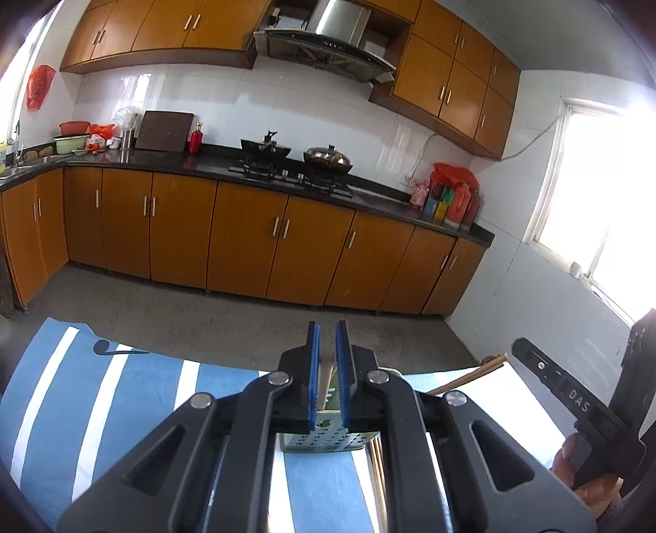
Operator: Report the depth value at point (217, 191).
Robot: Roughly 116.3 cm.
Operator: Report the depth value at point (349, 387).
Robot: Roughly 7.2 cm.
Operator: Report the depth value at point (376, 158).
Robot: Roughly 181.6 cm.
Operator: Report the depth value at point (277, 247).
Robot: Roughly 139.5 cm.
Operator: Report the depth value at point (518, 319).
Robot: Roughly 136.6 cm.
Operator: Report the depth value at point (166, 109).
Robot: Roughly 128.7 cm.
